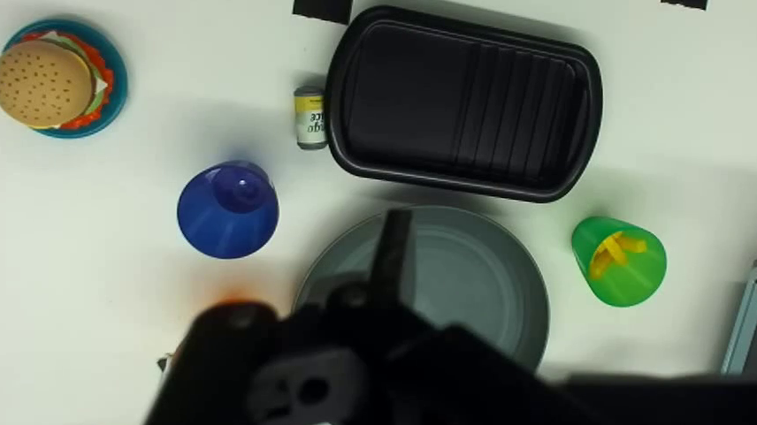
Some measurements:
the black tray at (464, 101) span (millimetres):
258
breadth of the black tray at (464, 101) (millimetres):
152
